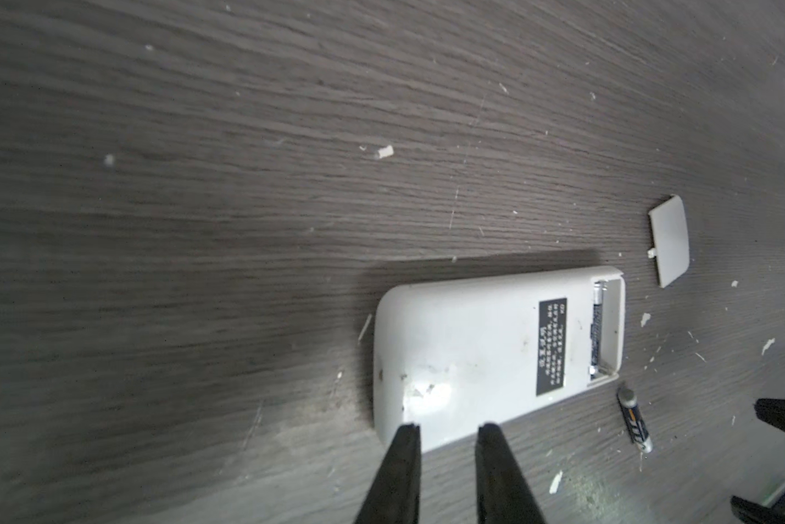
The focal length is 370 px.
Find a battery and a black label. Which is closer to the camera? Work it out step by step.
Battery: pixel (628, 401), depth ≈ 21.3 cm
Black label: pixel (555, 308), depth ≈ 15.4 cm
Comparison: 15.4 < 21.3
Closer to the camera: black label
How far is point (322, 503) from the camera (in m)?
0.123
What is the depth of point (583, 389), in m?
0.170
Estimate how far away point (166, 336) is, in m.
0.097
